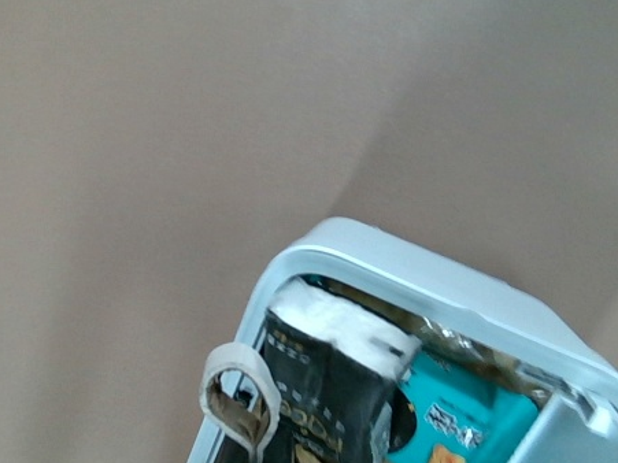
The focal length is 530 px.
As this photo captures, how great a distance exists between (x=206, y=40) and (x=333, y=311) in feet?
0.634

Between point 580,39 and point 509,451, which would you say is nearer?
point 509,451

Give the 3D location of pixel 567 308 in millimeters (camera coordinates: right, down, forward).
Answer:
(144, 43, 295)

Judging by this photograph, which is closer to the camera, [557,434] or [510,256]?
[557,434]

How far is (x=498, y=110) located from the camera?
11.24 inches

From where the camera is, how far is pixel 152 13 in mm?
306

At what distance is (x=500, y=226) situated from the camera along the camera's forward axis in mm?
294

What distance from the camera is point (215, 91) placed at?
307 mm

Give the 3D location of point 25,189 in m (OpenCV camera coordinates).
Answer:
(-0.182, -0.027, 0.336)

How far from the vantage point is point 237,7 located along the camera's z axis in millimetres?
298

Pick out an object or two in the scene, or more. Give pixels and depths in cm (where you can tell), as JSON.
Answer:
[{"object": "rubber band", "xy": [236, 392]}, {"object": "teal packet", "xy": [448, 433], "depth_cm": 21.5}, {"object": "black wrapper", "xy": [325, 399], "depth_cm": 17.9}]

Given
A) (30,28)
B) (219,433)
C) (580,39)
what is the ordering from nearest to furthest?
(219,433)
(580,39)
(30,28)

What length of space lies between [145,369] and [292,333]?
202 mm

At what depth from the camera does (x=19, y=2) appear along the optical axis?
318mm

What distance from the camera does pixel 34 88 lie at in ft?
1.063

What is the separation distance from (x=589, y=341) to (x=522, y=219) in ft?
0.261

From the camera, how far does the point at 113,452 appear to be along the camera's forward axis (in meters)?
0.356

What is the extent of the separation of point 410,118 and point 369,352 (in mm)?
160
